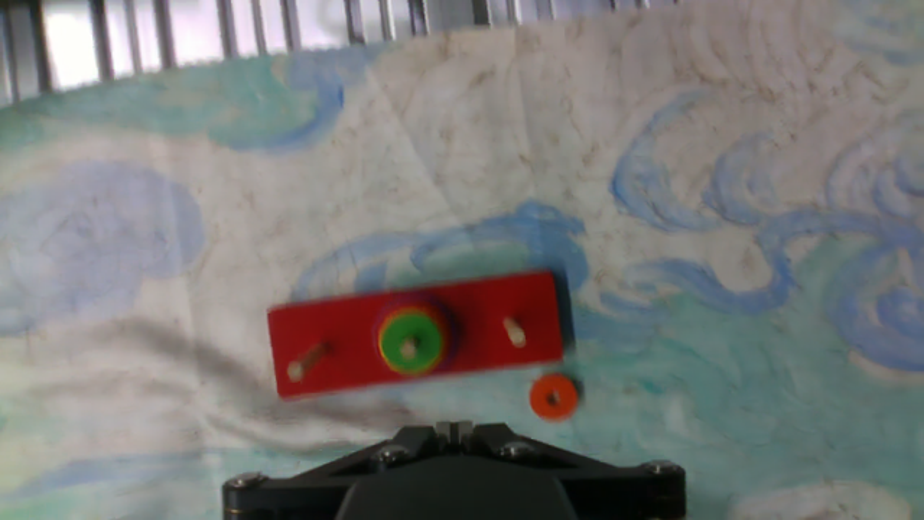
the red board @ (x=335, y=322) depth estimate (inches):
15.9
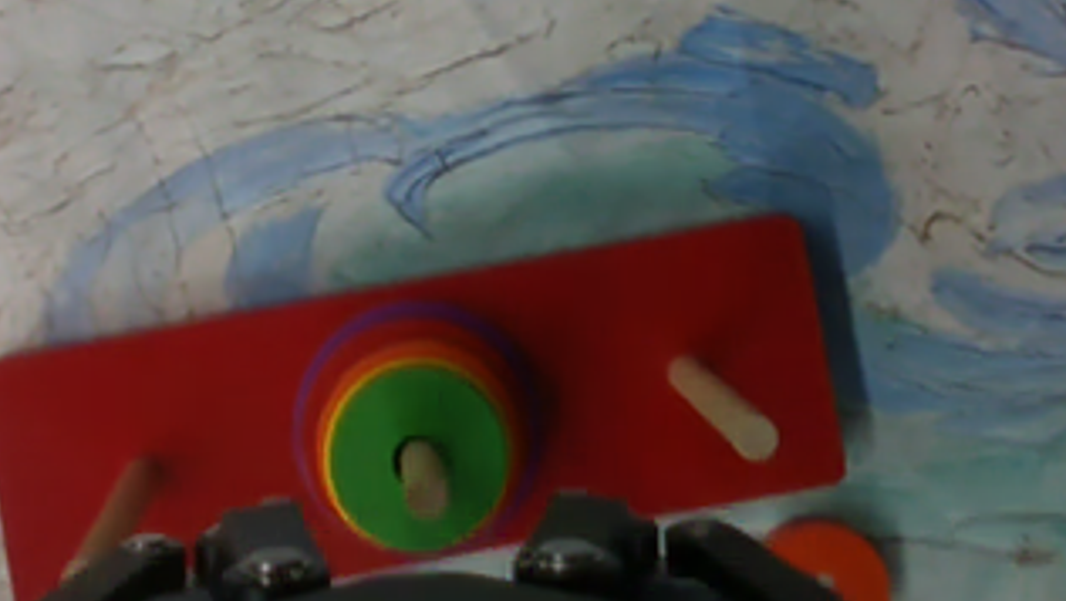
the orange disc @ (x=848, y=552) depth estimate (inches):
13.1
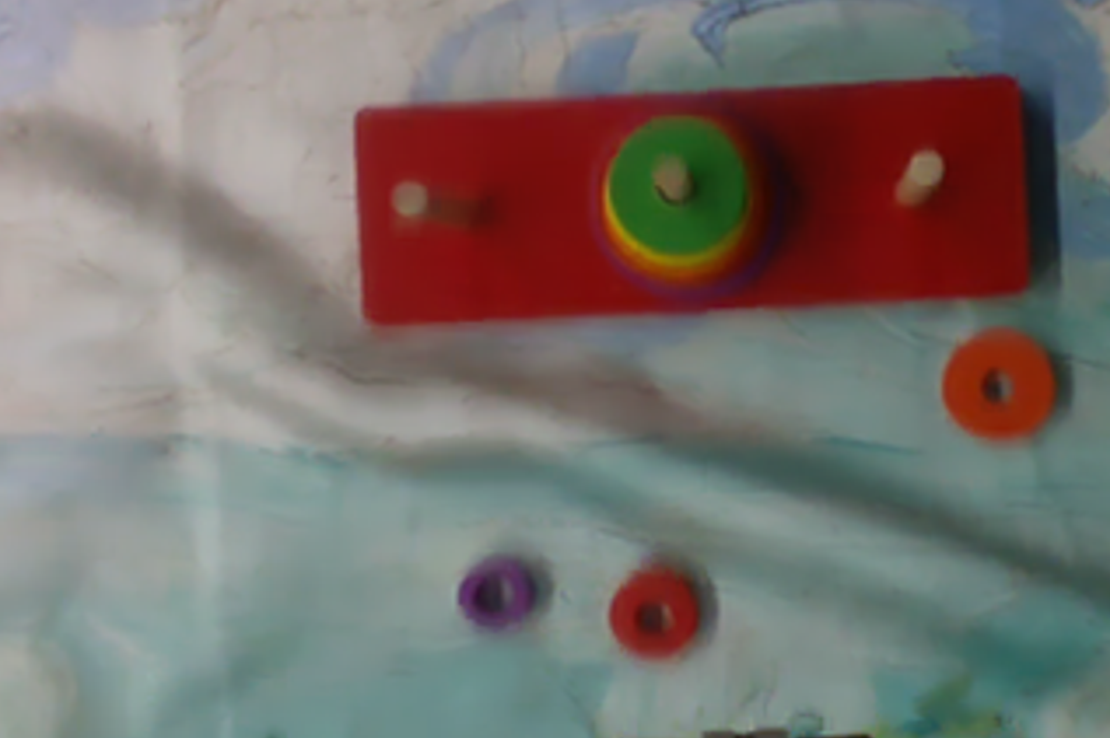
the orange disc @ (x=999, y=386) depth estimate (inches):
16.7
